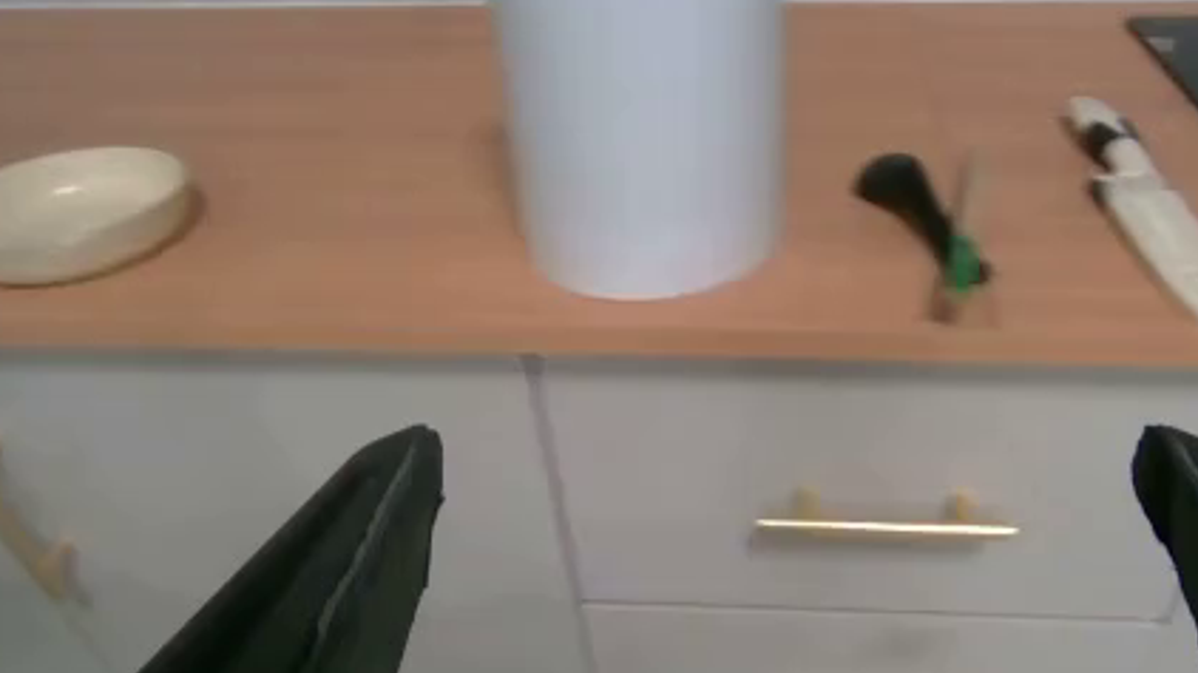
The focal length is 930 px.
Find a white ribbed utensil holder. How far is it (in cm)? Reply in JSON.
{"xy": [637, 120], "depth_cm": 41.3}
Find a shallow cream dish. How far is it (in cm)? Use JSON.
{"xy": [61, 211], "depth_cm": 54.2}
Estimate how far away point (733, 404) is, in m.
0.504
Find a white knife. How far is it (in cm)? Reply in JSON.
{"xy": [1156, 205], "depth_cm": 52.0}
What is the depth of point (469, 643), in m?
0.693
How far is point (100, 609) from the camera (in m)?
0.692
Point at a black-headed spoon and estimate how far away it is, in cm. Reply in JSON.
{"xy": [918, 211], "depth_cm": 52.4}
